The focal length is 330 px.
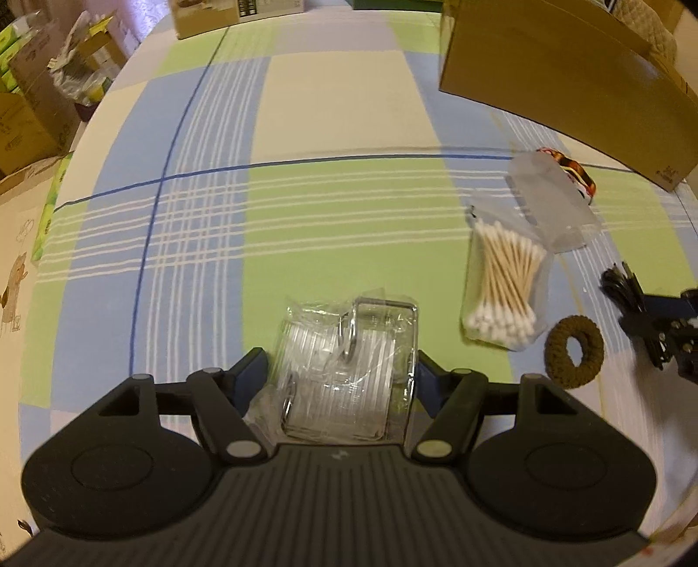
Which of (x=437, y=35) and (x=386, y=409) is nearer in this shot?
(x=386, y=409)

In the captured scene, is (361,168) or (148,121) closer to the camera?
(361,168)

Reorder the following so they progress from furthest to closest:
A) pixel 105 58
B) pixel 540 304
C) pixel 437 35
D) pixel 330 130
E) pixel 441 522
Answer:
1. pixel 105 58
2. pixel 437 35
3. pixel 330 130
4. pixel 540 304
5. pixel 441 522

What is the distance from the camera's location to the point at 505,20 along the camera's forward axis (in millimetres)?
175

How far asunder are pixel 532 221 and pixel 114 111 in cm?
42.0

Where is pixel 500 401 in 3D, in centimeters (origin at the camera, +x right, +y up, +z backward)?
(5.1, -3.9, -9.0)

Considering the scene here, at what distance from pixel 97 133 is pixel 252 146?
197 millimetres

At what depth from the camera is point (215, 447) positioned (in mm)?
60

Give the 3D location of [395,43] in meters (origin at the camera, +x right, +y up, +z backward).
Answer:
(0.064, 0.277, -0.308)

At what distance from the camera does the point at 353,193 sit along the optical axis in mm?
214

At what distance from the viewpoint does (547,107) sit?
0.237 metres

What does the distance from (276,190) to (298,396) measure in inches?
5.44

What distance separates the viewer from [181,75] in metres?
0.280

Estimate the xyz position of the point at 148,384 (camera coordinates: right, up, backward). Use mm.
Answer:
(-58, -32, -81)

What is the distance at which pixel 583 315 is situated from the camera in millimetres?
179

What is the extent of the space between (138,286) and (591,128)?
42.2 centimetres

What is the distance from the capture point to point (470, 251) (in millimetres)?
198

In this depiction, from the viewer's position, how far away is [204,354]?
0.550 ft

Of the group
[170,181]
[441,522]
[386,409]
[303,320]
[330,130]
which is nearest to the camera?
[441,522]

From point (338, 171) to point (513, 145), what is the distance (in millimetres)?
162

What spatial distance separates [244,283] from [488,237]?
149 millimetres

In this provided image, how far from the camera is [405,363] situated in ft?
0.459

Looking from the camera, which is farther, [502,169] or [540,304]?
[502,169]
